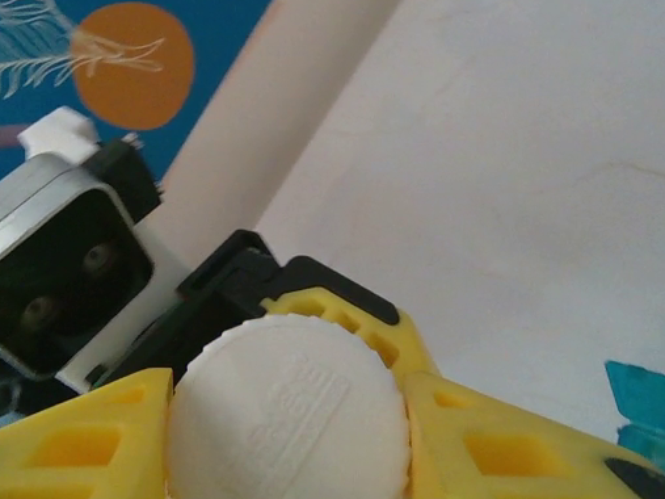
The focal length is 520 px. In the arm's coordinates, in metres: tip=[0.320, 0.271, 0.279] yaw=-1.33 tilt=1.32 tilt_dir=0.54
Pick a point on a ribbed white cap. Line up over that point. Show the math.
Ribbed white cap: at (290, 431)
Spot straight below the gripper: (292, 398)
Offset right in the image ≈ 0.007 m
Offset up in the image ≈ -0.009 m
Image right, in the arm's axes = (cos(yaw), sin(yaw)) = (cos(-1.33), sin(-1.33)) = (0.238, -0.971)
Image up, in the arm's axes = (-sin(yaw), cos(yaw)) = (0.971, 0.238)
Move = offset right × image right + offset up × image up = 0.007 × (0.238, -0.971) + (-0.009) × (0.971, 0.238) = (-0.007, -0.009) m
Goal = tip + move = (0.320, 0.271) + (-0.007, -0.009) = (0.313, 0.262) m
Distance to move = √((-0.007)² + (-0.009)²) = 0.011 m
Lined up to begin with (within 0.02 m)? 0.011 < 0.02, so yes
